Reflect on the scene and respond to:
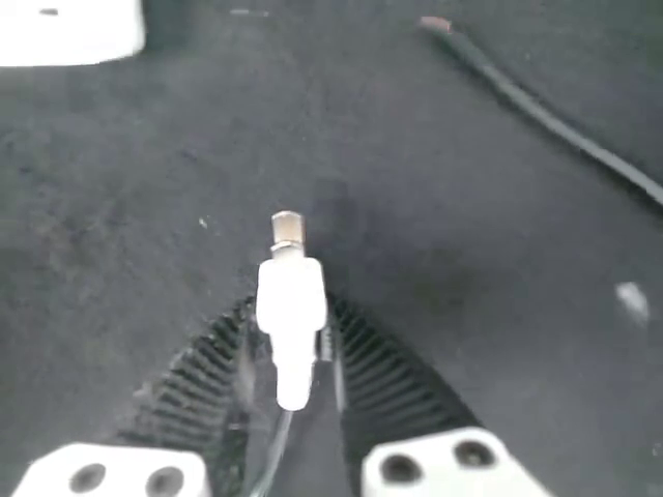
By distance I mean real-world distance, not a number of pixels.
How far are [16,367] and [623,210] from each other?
18.4 centimetres

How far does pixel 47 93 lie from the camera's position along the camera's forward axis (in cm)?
11.2

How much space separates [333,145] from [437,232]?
0.04 m

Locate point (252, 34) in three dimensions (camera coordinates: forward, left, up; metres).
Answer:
(0.104, 0.016, 0.046)

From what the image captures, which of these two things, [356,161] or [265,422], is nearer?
[356,161]

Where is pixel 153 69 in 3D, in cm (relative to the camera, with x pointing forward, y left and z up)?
(10.8, 4.0, 4.0)

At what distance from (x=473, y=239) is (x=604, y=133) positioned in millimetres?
39

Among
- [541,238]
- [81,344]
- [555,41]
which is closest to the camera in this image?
[555,41]

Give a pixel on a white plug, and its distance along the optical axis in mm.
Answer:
[291, 295], 114 mm

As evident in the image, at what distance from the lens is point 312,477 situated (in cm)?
16.9

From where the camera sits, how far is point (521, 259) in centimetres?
12.6

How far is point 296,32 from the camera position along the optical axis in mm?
103

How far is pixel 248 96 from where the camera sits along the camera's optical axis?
11.0cm

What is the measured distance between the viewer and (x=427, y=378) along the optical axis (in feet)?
0.31

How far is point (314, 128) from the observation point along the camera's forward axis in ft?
0.37

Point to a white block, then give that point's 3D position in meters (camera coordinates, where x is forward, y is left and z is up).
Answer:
(68,29), at (0.092, 0.050, 0.041)

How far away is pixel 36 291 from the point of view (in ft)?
0.45

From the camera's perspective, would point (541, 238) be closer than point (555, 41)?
No
